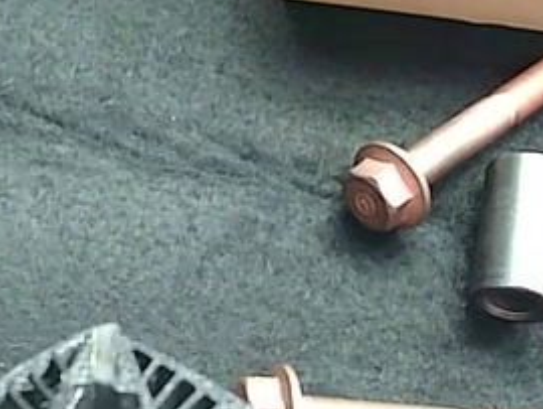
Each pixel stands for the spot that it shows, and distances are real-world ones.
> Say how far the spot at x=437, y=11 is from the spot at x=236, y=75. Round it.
2 inches
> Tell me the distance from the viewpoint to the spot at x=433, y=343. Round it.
7 inches
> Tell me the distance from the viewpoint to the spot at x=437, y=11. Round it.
9 inches
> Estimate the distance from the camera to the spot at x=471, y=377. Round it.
7 inches
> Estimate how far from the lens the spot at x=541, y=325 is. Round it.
8 inches
